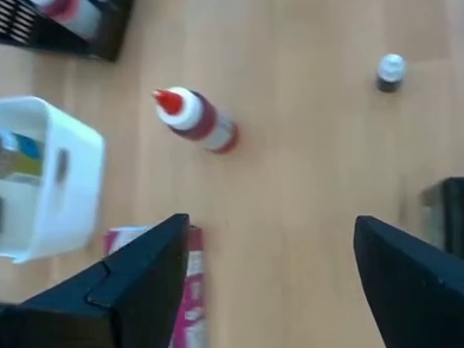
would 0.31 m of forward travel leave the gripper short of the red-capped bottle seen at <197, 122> No.
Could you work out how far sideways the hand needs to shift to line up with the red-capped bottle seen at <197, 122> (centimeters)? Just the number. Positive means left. 3.8
